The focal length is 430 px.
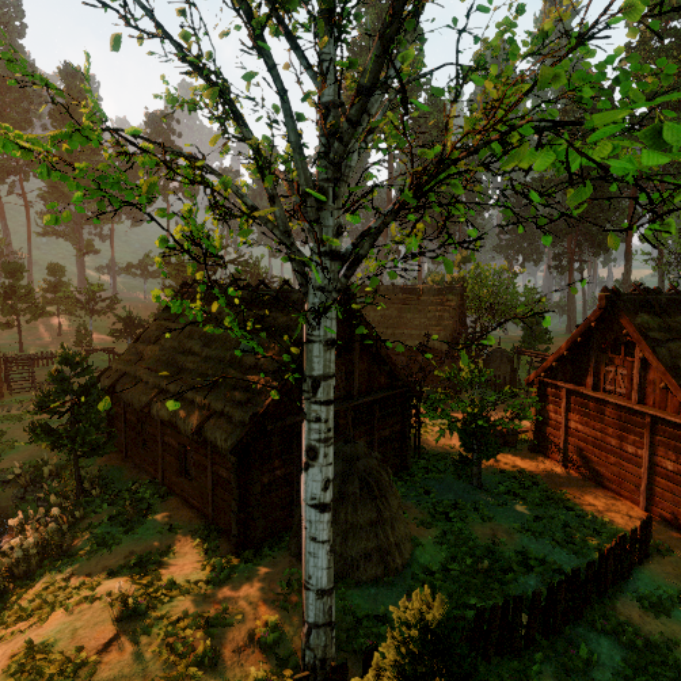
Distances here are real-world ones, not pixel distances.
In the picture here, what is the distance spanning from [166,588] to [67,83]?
73122mm

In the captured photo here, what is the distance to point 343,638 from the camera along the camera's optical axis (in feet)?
32.0

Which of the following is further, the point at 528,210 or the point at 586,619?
the point at 528,210

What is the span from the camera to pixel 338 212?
6.83 metres

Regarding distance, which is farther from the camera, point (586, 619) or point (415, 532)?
point (415, 532)

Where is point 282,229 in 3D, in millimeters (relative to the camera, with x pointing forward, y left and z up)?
(7531, 996, 1951)

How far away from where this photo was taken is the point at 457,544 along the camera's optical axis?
13.8 meters

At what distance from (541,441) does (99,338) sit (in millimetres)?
51802

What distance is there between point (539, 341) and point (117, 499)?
29.5 metres

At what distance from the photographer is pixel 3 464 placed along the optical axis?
2154 centimetres

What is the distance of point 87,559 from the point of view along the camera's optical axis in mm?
13974

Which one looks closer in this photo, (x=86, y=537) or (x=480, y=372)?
(x=86, y=537)

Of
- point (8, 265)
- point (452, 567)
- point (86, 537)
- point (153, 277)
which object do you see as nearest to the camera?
point (452, 567)

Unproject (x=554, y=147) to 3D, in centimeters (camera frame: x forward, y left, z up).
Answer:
(349, -178, 161)

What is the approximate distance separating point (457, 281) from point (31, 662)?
48.3 m

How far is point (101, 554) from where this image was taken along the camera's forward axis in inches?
556

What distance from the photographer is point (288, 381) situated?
1384 cm

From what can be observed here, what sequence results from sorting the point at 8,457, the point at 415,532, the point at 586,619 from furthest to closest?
the point at 8,457 → the point at 415,532 → the point at 586,619

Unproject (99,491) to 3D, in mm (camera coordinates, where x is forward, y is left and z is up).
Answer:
(18122, 9678, -6045)

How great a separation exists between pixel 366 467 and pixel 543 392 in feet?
41.2

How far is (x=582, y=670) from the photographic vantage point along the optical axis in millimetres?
9415

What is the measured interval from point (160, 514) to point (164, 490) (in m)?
1.91

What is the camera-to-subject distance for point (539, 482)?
59.3ft
